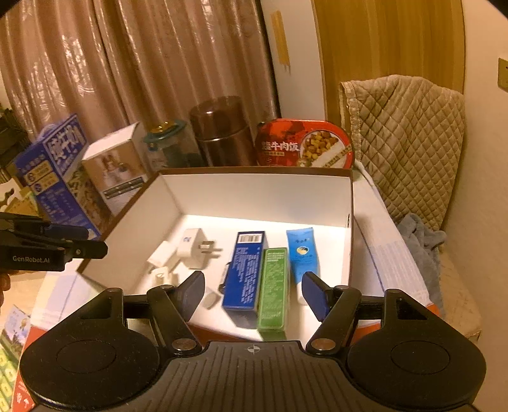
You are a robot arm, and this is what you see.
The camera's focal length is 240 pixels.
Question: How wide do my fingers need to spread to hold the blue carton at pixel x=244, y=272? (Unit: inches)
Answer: 1.6in.

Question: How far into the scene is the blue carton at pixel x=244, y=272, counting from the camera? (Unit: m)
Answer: 0.283m.

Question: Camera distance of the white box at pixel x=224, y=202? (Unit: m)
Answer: 0.423m.

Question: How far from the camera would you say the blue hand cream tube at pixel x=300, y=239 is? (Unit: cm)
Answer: 37.8cm.

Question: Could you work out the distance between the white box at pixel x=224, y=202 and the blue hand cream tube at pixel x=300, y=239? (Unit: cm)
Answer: 14.9cm.

